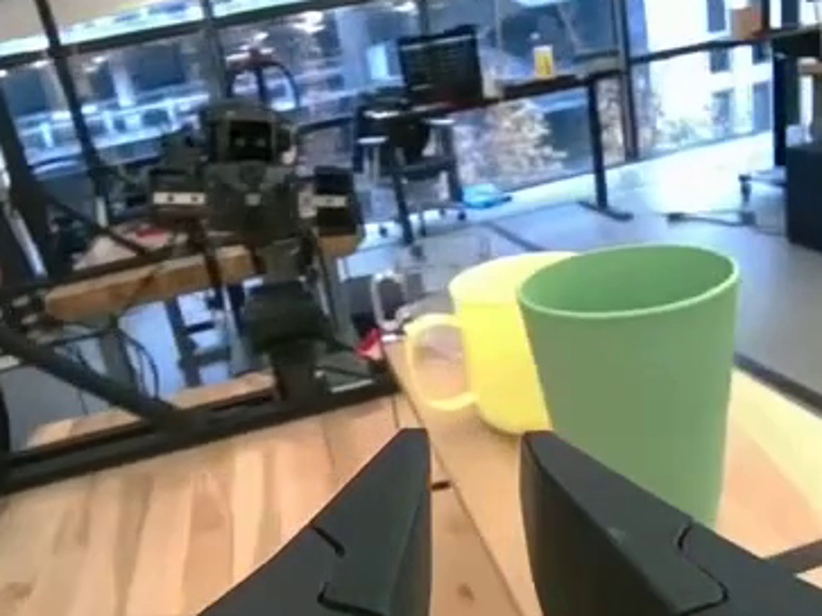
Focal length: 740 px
closest to fingertips? the yellow mug at column 503, row 392 / the green cup at column 598, row 291 the green cup
